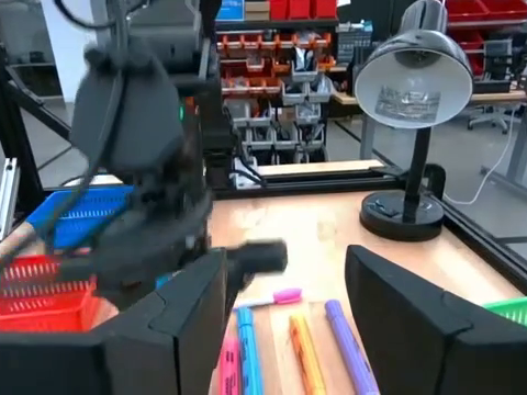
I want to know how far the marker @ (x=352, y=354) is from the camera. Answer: 32.8 centimeters
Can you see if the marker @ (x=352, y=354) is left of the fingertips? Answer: No
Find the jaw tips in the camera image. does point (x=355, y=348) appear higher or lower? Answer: Lower
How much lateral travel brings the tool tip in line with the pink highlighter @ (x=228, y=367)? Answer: 2.9 centimeters left
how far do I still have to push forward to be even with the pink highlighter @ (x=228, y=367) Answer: 15.2 centimeters
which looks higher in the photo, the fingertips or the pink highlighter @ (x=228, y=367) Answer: The fingertips
